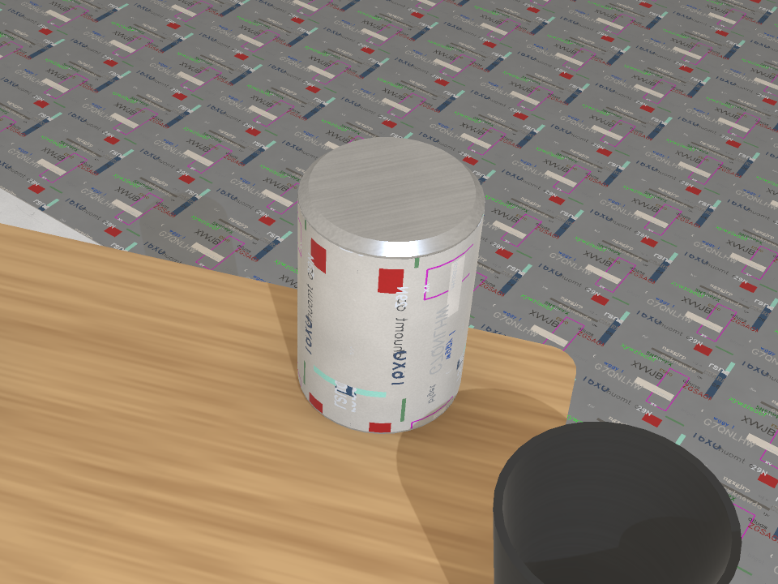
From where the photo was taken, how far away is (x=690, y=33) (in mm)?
2558

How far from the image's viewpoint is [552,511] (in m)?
0.424

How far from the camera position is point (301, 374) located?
1.731 feet

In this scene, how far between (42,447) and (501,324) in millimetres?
1415

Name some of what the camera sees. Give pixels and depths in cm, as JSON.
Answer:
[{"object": "can", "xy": [385, 281], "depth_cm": 45.6}]

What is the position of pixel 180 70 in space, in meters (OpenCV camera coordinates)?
(-0.409, -0.433, 2.352)

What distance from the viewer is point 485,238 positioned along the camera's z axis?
6.671 ft

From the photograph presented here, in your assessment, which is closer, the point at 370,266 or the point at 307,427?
the point at 370,266

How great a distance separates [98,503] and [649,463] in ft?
0.733

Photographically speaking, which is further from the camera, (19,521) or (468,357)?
(468,357)

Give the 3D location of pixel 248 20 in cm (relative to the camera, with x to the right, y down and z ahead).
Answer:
(-29.3, -56.5, 250.1)

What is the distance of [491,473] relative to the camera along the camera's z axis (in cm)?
51.0

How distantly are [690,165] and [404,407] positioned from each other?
1.815 metres

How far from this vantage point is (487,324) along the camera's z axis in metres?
1.884

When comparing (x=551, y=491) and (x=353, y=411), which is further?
(x=353, y=411)

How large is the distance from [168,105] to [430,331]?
1.874 m

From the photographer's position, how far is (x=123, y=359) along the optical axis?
0.547m

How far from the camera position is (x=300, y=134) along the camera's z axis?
87.47 inches
